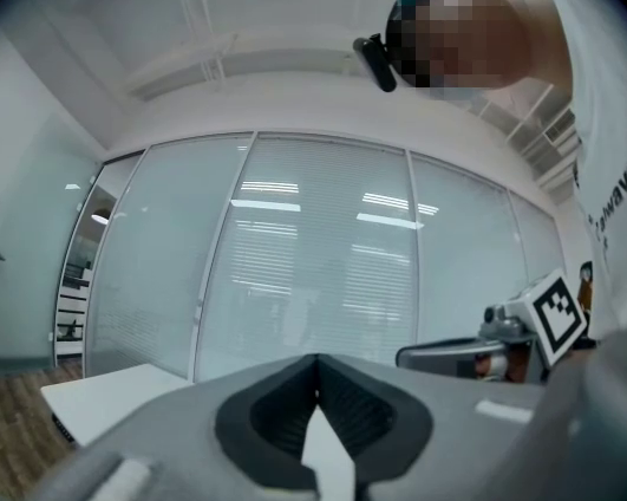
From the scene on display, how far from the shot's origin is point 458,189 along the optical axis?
1.134m

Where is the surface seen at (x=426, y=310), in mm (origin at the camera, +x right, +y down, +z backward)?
(618, 311, -844)

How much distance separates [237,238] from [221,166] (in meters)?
0.599

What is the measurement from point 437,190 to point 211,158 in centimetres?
162.5

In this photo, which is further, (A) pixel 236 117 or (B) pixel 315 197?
(A) pixel 236 117

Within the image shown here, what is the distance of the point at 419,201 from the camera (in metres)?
1.062

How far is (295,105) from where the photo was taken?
1.351 meters

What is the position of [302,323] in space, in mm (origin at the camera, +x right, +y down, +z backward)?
(-49, 346, -801)

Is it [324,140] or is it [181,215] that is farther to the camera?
[324,140]

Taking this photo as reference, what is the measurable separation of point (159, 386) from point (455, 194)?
84.89 inches

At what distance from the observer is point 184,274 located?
0.850 meters

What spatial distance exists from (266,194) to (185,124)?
131.6 centimetres

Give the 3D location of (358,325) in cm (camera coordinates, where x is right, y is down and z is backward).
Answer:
(22.1, 36.1, -80.6)

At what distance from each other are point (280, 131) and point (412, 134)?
107.3cm

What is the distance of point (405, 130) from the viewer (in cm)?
128.5

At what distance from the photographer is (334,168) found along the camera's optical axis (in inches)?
43.91

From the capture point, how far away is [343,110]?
4.383ft

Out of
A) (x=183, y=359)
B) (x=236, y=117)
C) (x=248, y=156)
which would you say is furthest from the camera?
(x=236, y=117)

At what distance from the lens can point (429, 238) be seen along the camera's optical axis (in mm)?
981

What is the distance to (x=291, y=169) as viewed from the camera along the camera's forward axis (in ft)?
3.619

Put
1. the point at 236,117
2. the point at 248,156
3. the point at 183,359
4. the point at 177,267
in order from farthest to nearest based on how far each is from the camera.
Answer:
the point at 236,117 → the point at 248,156 → the point at 177,267 → the point at 183,359

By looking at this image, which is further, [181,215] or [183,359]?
[181,215]

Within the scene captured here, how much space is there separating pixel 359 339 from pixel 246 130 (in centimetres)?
161.7
